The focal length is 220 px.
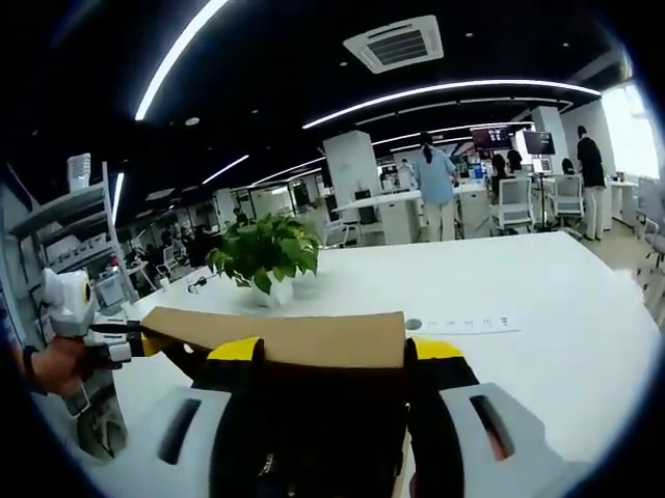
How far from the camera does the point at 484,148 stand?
2.15 metres

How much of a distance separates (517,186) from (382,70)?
203.1 cm

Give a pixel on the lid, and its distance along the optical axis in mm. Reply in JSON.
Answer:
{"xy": [286, 337], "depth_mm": 111}

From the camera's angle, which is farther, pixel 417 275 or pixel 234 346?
pixel 417 275

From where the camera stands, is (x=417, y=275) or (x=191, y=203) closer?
(x=417, y=275)

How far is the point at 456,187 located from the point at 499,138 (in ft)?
3.23

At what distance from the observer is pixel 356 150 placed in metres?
5.30

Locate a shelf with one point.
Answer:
[73,239]

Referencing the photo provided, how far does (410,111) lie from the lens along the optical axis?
4096 mm

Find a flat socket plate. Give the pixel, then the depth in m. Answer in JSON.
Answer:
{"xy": [457, 325], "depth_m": 0.386}

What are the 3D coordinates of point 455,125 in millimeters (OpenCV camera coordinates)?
(3194, -3159, 4454)

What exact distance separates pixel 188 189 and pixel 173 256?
2.11m

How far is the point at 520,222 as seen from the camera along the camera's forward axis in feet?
5.70

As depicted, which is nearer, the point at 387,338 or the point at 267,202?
the point at 387,338

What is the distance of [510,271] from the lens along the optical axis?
488 mm

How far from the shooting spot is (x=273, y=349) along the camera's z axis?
0.348 ft

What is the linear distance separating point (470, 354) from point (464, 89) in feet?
15.10

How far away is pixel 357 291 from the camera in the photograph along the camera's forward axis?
661mm

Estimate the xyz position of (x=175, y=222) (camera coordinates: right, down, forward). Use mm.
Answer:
(-4399, -633, 4899)

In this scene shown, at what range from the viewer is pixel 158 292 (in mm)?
1150
